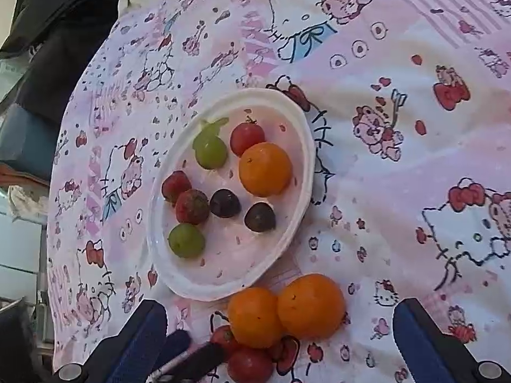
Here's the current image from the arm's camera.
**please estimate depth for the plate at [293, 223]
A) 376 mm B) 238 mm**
B

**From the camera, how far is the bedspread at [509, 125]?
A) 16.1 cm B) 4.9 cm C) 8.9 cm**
A

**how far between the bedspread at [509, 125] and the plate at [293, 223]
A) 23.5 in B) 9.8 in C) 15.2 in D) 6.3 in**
D

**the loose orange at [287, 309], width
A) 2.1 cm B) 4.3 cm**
B

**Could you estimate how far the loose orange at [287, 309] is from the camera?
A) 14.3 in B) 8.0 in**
B

